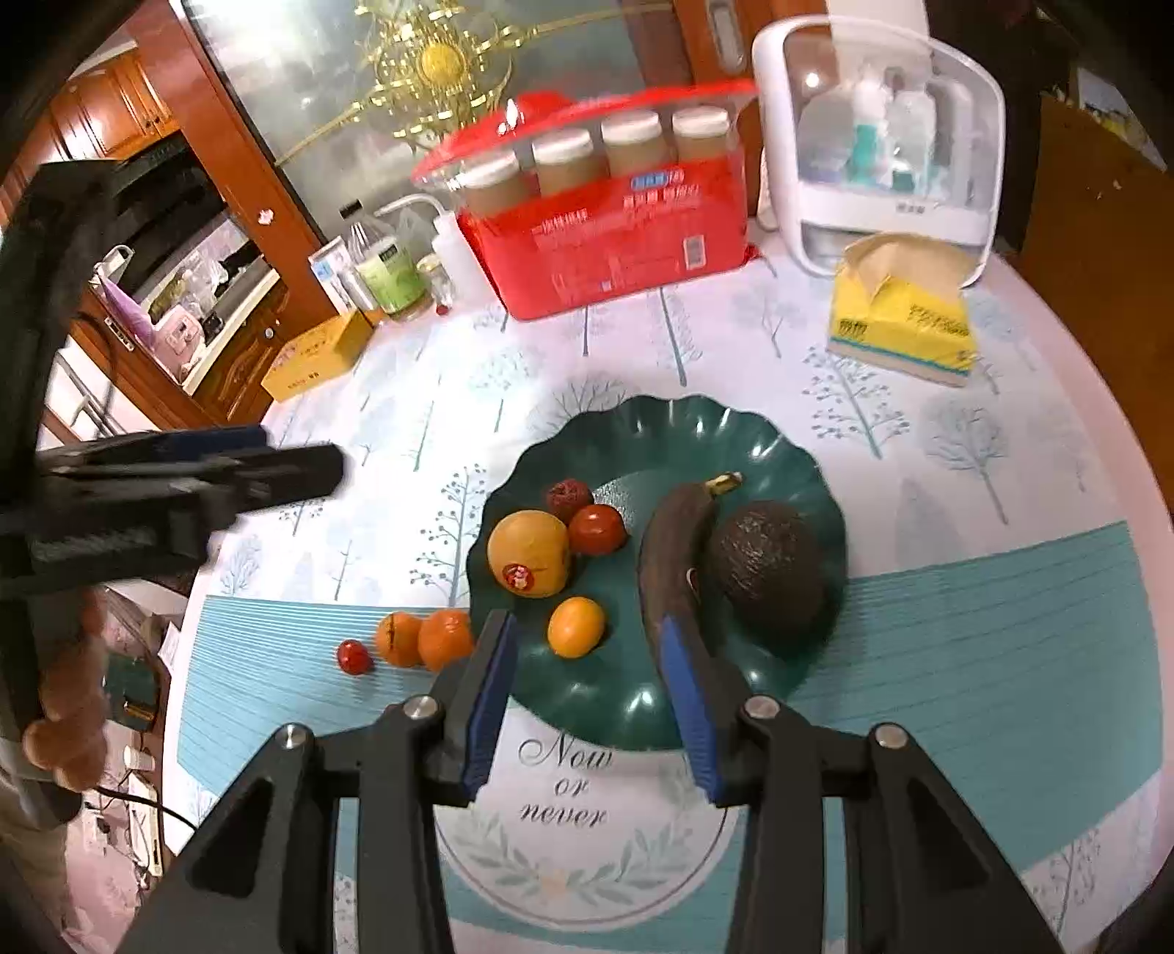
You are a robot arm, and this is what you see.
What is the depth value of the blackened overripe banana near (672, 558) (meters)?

Maybe 0.246 m.

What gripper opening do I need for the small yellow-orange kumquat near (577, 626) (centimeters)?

My estimate is 3.8 cm.

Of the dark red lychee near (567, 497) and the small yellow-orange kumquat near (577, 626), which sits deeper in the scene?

Probably the dark red lychee.

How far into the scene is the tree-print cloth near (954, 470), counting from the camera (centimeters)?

Estimated at 25.4 cm.

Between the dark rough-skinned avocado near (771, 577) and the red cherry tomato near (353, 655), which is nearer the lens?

The dark rough-skinned avocado is in front.

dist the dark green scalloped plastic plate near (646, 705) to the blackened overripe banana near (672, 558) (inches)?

I'd say 3.3 in.

